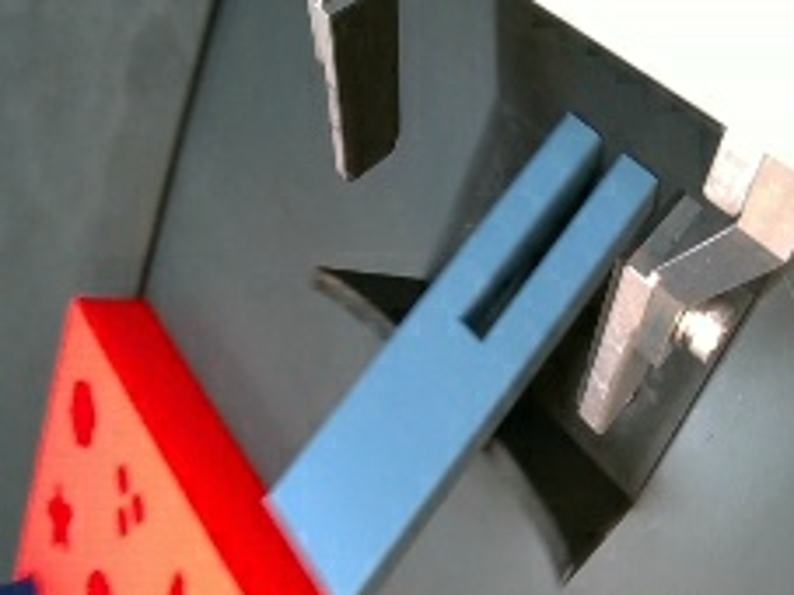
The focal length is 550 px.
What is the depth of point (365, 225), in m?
0.287
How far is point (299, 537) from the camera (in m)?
0.170
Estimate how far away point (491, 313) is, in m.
0.204
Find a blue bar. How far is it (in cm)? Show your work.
Pixel: (431, 400)
Endpoints: (403, 322), (508, 404)
Size in pixels = √((508 − 403)² + (404 − 322)²) = 133 px
Actual size ≈ 4.1 cm
Distance from the camera = focal length × actual size / size in pixels = 550 × 4.1 / 133 = 17.0 cm
